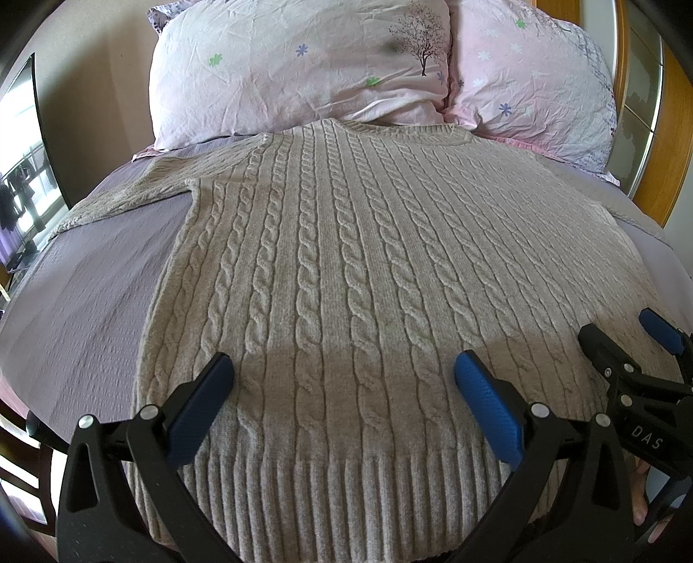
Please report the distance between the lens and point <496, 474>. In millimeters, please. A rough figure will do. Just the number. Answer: 77
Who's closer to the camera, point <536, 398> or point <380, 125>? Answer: point <536, 398>
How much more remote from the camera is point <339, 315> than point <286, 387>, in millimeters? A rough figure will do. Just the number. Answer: 26
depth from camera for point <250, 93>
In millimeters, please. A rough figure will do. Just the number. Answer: 304
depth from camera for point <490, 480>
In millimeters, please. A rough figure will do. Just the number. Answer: 76
